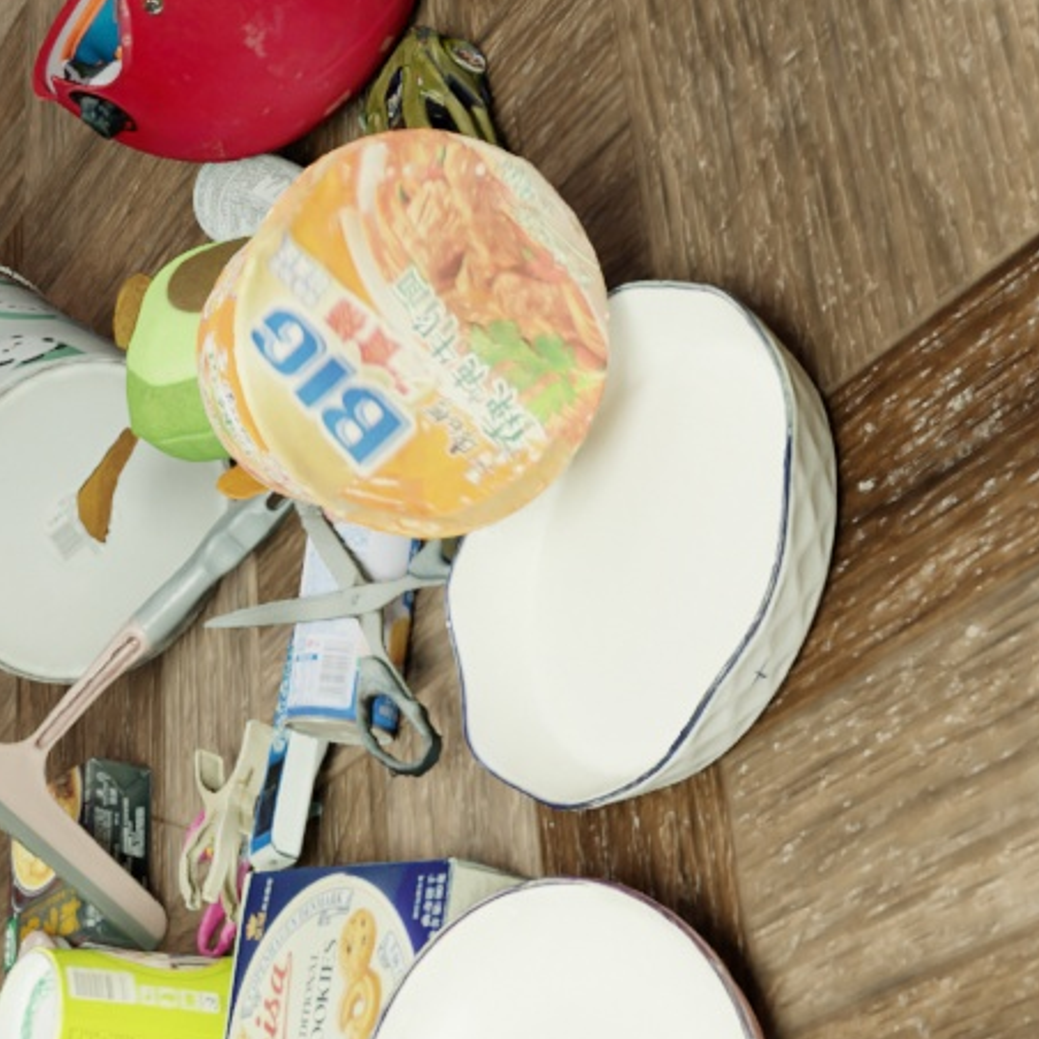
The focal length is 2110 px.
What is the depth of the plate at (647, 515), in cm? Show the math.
Edges: (775, 334), (503, 783)
Physical size across the view ≈ 20.2 cm
Size in pixels = √((775 - 503)² + (783 - 334)²) = 525 px
Depth = focal length · physical size / size in pixels = 2110 · 20.2 / 525 = 81.2 cm
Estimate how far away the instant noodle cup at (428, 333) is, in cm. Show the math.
Edges: (197, 341), (611, 341)
Physical size across the view ≈ 16.4 cm
Size in pixels = 611 - 197 = 414 px
Depth = focal length · physical size / size in pixels = 2110 · 16.4 / 414 = 83.6 cm
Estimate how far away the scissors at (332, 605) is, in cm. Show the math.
Edges: (314, 505), (314, 739)
Physical size across the view ≈ 10.6 cm
Size in pixels = 739 - 505 = 234 px
Depth = focal length · physical size / size in pixels = 2110 · 10.6 / 234 = 95.6 cm
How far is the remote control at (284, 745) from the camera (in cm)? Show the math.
Edges: (300, 655), (259, 870)
Physical size across the view ≈ 10.7 cm
Size in pixels = √((300 - 259)² + (870 - 655)²) = 219 px
Depth = focal length · physical size / size in pixels = 2110 · 10.7 / 219 = 103.1 cm
